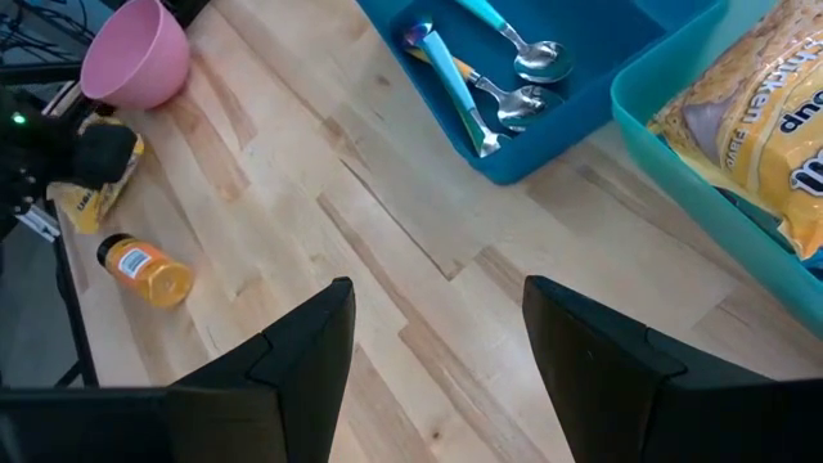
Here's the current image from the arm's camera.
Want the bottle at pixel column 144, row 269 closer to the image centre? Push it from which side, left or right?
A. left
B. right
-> A.
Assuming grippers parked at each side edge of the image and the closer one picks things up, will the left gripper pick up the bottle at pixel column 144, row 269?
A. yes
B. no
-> A.
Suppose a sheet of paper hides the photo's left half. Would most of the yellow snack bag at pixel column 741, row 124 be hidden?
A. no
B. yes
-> A.
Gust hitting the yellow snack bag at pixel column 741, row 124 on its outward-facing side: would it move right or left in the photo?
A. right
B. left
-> B.
